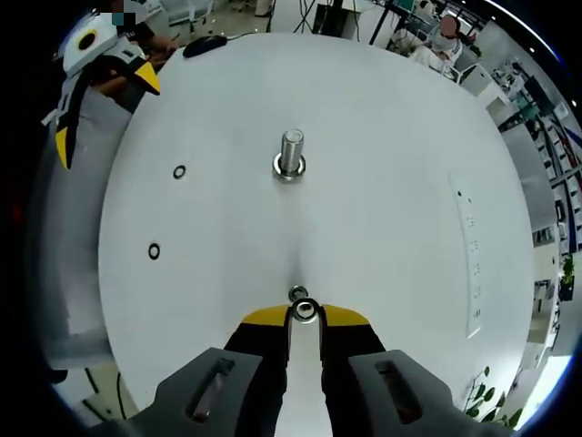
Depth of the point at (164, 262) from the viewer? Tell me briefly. 17.5 cm, roughly.
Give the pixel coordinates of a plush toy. I'd need a view that shows the plush toy, and this one doesn't.
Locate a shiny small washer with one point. (306, 310)
